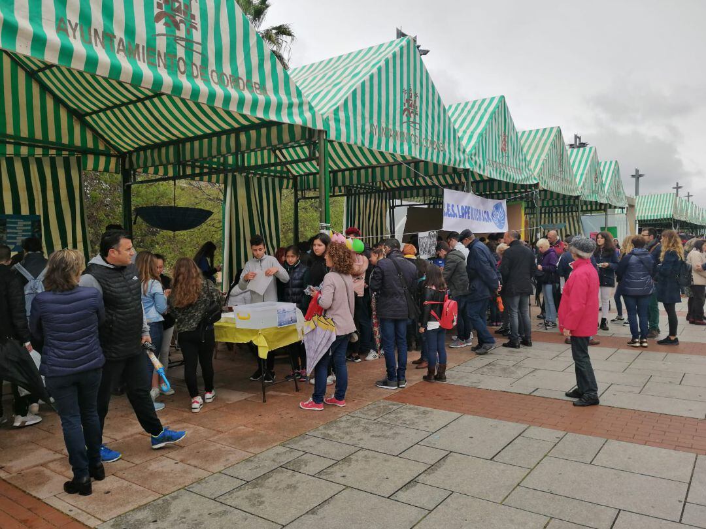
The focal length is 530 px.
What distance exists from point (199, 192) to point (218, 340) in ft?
61.9

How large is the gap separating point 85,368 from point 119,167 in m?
6.59

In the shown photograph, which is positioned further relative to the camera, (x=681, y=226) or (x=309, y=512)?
(x=681, y=226)

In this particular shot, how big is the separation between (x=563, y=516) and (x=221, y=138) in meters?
6.38

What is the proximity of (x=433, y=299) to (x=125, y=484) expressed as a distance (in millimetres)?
3656

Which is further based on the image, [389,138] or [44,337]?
[389,138]

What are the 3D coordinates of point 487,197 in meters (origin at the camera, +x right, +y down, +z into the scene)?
(3.98, -1.97, 15.67)

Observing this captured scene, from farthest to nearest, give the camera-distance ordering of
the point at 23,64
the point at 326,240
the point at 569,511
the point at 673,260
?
the point at 673,260, the point at 23,64, the point at 326,240, the point at 569,511

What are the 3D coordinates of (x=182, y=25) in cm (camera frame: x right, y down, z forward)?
(-159, -223, 496)

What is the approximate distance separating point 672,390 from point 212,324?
16.5 ft

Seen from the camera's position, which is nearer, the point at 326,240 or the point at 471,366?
the point at 326,240

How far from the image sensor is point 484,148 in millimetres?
10203

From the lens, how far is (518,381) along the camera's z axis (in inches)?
249

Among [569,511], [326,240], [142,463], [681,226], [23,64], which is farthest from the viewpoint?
[681,226]

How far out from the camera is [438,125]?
8750 millimetres

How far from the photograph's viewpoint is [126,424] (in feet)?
16.5

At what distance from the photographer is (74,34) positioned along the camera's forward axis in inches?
162

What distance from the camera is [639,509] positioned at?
3248mm

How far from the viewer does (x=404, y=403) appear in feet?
18.0

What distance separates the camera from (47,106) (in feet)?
25.0

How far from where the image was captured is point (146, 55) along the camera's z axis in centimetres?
464

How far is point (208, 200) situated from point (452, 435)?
1979cm

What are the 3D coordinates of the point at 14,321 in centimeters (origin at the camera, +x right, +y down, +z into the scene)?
(-279, 47, 439)
